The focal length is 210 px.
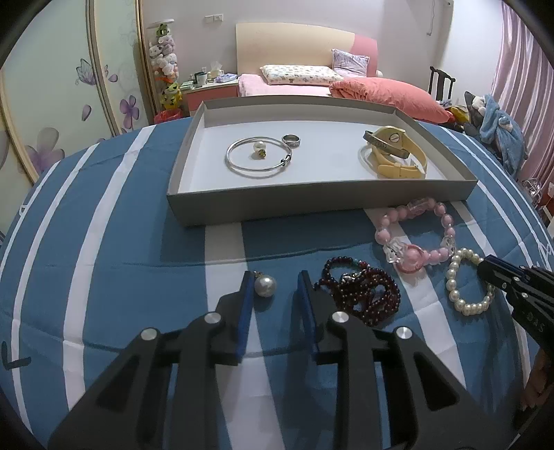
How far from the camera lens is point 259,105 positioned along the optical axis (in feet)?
0.90

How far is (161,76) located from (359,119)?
1946mm

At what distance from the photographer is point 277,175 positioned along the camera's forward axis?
0.647 feet

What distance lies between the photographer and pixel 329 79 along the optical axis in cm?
143.0

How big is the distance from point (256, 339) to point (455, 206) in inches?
9.98

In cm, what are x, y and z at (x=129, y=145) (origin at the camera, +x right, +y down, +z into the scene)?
(-22.5, -12.3, 25.2)

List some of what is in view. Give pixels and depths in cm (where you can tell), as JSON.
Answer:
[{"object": "loose pearl earring", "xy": [265, 286], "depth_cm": 12.0}, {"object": "flowered wardrobe", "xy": [52, 87]}, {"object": "dark red bead bracelet", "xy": [360, 294]}, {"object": "pink bead bracelet", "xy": [416, 235]}, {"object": "ring", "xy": [292, 140]}, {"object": "silver bangle", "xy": [258, 158]}]

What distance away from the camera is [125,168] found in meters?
0.21

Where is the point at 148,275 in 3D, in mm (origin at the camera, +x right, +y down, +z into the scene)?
(-91, 35, 129)

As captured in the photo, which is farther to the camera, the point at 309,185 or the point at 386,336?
the point at 309,185

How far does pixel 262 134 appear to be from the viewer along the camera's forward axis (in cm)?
25.1

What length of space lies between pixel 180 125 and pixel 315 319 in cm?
32.9

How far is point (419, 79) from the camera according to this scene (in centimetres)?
184.0

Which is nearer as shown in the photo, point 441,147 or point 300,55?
point 441,147

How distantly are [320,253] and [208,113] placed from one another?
25.1 cm

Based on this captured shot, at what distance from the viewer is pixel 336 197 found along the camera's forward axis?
0.503 feet

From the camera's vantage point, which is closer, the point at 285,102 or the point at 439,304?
the point at 439,304

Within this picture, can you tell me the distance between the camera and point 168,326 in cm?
10.8
